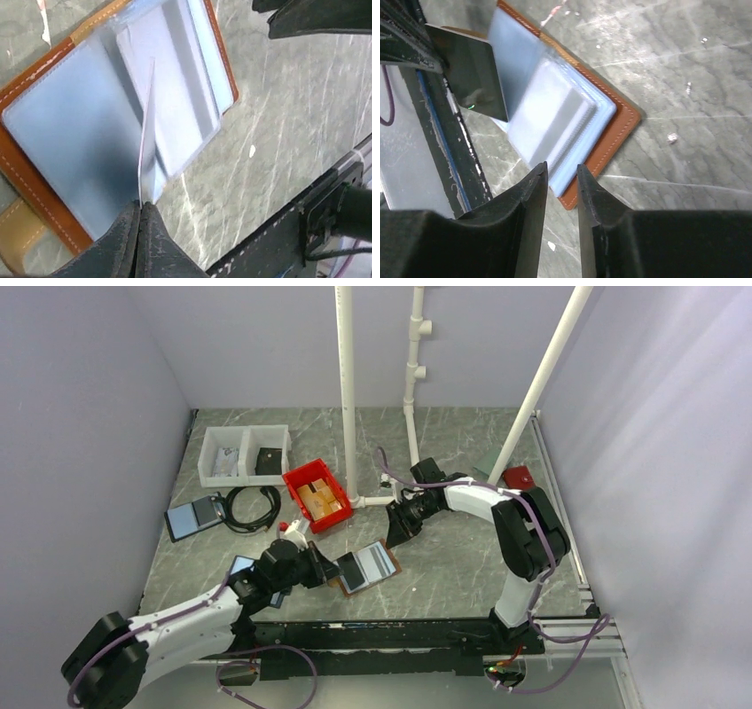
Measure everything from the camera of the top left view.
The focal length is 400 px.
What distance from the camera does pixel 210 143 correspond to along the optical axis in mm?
271

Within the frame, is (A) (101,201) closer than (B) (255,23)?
Yes

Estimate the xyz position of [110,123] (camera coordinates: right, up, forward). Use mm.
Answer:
(-35, 7, 184)

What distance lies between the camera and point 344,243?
503mm

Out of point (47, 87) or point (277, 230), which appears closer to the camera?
point (47, 87)

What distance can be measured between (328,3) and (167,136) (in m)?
0.106

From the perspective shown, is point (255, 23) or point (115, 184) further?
point (255, 23)

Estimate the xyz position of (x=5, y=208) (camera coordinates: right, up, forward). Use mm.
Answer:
(-74, -29, 156)

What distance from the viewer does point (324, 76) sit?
0.428 meters

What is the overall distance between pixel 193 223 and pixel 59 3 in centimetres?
16.1

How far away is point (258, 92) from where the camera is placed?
317 millimetres

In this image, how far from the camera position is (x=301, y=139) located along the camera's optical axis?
400 millimetres

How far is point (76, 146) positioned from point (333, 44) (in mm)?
354

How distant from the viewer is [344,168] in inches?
20.58

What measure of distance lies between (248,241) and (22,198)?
22.5 centimetres

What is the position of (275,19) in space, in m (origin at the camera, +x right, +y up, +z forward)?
(0.045, 0.061, 0.209)

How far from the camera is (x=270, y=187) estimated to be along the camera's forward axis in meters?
0.355

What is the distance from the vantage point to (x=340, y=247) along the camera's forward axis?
0.497 m

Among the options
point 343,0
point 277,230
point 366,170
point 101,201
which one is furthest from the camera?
point 366,170

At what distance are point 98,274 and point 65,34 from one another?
0.124m

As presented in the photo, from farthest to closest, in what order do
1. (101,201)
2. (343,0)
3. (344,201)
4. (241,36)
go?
(344,201) > (241,36) > (343,0) > (101,201)

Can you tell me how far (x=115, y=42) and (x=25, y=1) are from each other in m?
0.043

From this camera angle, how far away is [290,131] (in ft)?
1.235
